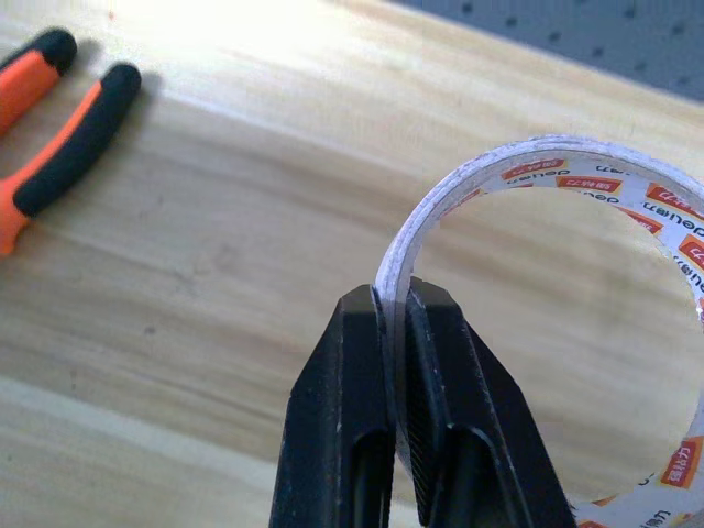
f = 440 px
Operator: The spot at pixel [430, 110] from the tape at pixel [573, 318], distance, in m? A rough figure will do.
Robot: 0.11
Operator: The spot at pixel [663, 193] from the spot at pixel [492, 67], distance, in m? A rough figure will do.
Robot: 0.12
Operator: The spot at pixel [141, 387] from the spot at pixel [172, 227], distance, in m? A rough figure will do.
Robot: 0.06
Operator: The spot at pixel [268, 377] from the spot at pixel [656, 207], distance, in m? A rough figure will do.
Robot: 0.14
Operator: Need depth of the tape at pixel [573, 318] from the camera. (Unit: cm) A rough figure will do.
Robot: 17
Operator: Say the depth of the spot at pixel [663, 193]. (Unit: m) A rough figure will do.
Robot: 0.10
